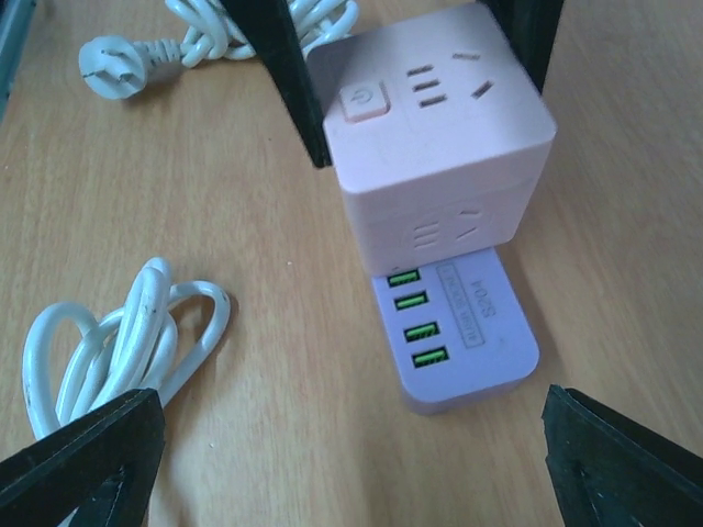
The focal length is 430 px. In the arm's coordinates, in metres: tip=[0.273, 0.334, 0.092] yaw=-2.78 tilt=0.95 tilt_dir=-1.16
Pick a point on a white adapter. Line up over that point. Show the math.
White adapter: pixel (441, 129)
Where the gripper would land: (364, 446)
Gap right in the picture ≈ 0.024 m
Gap up in the picture ≈ 0.070 m
Picture right, in the arm's axes = (cos(yaw), sin(yaw)) = (cos(-2.78), sin(-2.78)) = (-0.935, -0.354)
Picture up, in the arm's axes = (-sin(yaw), cos(yaw)) = (0.354, -0.935)
Move = gap right · picture right + gap up · picture up = 0.024 · (-0.935, -0.354) + 0.070 · (0.354, -0.935) = (0.002, -0.074) m
Goal = tip + move = (0.273, 0.334) + (0.002, -0.074) = (0.275, 0.260) m
Distance to move = √(0.002² + (-0.074)²) = 0.074 m
Lined up to begin with (within 0.02 m)? 0.074 ≥ 0.02, so no
